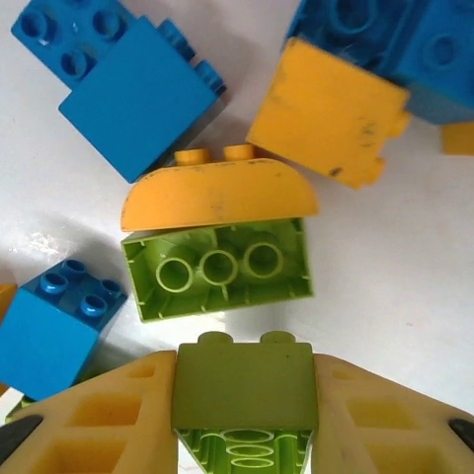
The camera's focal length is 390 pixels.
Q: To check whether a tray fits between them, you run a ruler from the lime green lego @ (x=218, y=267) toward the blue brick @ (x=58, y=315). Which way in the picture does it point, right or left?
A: left
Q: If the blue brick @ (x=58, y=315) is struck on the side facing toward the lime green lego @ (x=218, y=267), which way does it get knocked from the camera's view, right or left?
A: left
